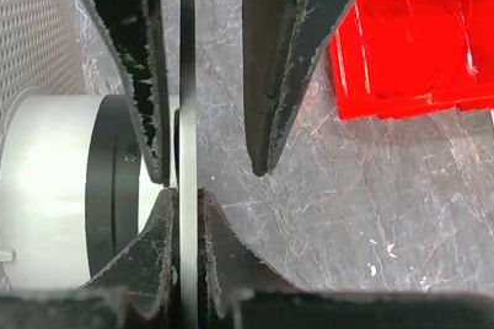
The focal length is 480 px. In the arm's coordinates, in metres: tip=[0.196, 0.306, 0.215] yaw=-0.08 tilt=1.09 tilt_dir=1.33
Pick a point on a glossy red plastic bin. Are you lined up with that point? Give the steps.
Glossy red plastic bin: at (450, 26)
Going straight down, the gripper lands at: (107, 220)
Error right in the picture ≈ 0.313 m
Error up in the picture ≈ 0.177 m
Picture right, in the arm's axes = (cos(yaw), sin(yaw)) = (cos(-0.08), sin(-0.08)) = (0.997, -0.080)
Picture up, in the arm's axes = (-sin(yaw), cos(yaw)) = (0.080, 0.997)
Move = error right × picture right + error up × picture up = 0.313 × (0.997, -0.080) + 0.177 × (0.080, 0.997) = (0.326, 0.151) m
Goal = tip + move = (0.196, 0.306) + (0.326, 0.151) = (0.522, 0.457) m
Distance to move = √(0.326² + 0.151²) = 0.359 m
Lined up (within 0.02 m)? 0.359 ≥ 0.02, so no
